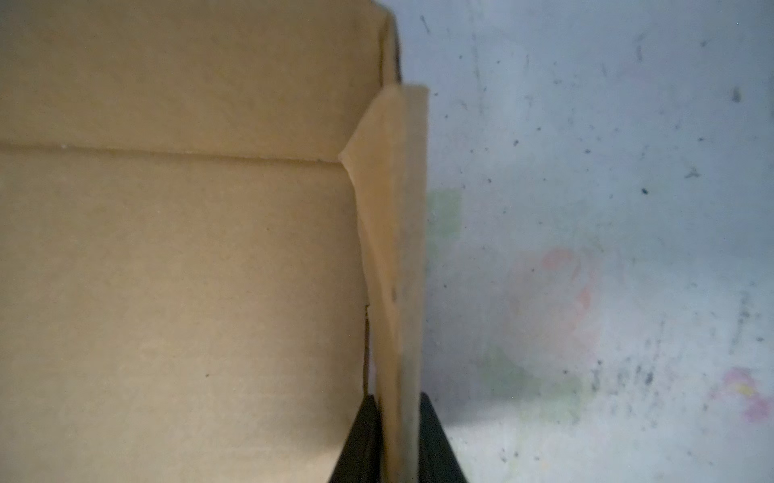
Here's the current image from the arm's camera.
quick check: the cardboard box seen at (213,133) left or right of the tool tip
left
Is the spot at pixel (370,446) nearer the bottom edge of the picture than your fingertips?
yes
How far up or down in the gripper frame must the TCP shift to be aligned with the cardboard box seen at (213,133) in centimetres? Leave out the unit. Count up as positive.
8.0
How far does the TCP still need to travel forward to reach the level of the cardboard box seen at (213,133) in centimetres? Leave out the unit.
3.7
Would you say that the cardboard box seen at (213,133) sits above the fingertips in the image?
yes
